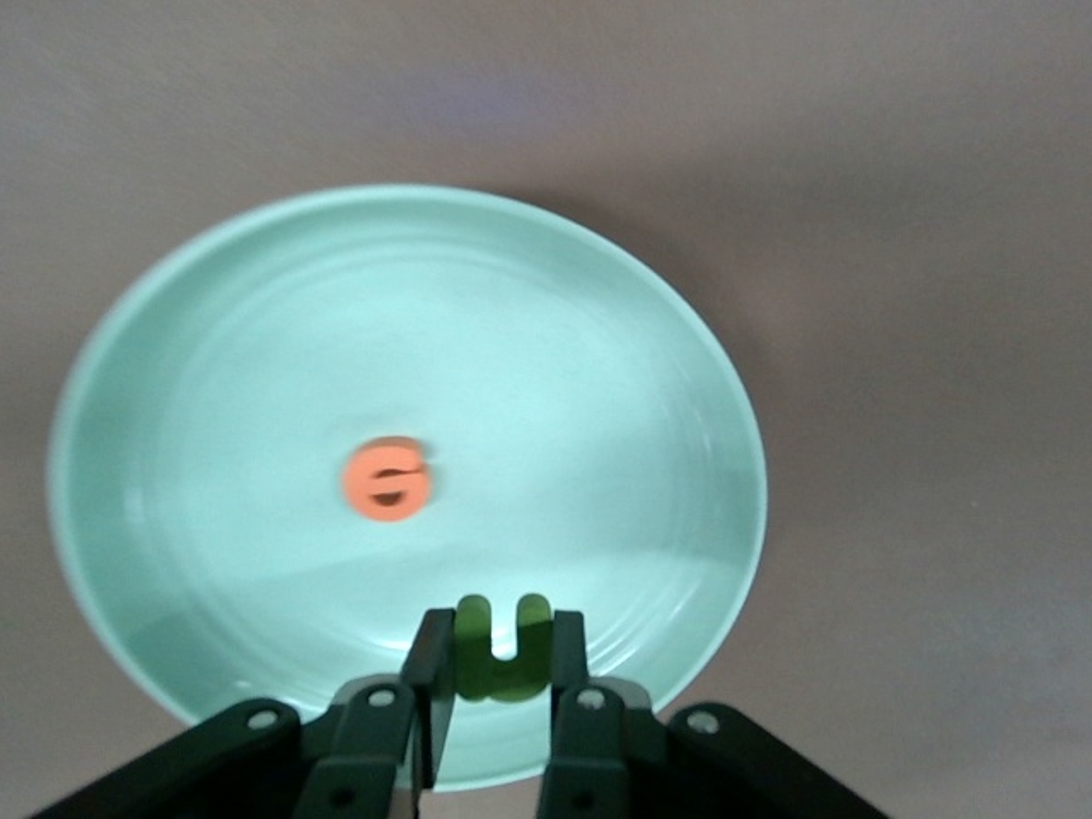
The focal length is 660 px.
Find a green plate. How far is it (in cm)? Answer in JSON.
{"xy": [464, 323], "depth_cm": 18.6}
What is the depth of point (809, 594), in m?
0.238
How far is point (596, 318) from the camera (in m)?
0.184
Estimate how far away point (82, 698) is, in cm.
23.5
